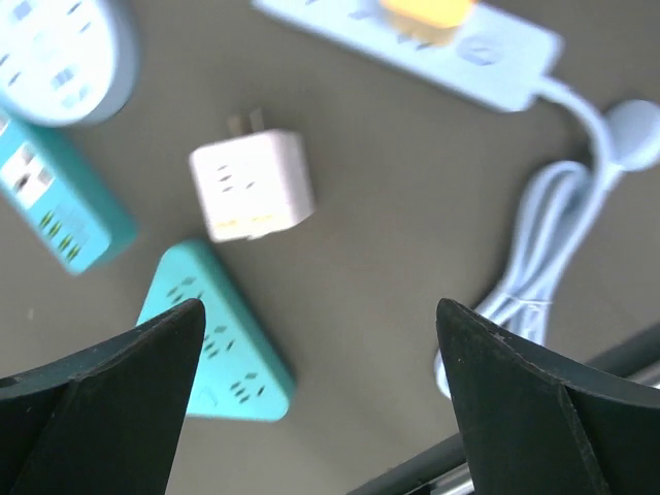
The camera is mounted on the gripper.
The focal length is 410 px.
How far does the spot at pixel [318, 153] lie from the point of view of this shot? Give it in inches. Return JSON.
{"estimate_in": 11.1}
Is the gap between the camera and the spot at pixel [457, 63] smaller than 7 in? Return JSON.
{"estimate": false}
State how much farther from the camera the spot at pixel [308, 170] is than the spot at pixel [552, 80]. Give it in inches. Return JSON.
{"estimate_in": 2.2}
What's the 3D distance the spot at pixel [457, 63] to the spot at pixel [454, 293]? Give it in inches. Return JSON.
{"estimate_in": 5.9}
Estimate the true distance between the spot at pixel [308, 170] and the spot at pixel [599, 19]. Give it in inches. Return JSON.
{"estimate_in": 7.8}
